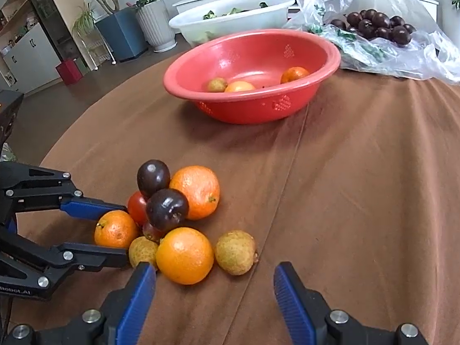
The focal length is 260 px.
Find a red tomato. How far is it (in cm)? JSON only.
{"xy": [136, 204], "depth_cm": 19.1}
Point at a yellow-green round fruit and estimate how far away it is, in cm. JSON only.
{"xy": [236, 255], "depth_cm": 14.9}
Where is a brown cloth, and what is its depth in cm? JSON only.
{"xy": [396, 197], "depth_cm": 15.8}
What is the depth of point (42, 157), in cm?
148.2
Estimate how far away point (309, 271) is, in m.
0.150
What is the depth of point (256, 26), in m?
0.316
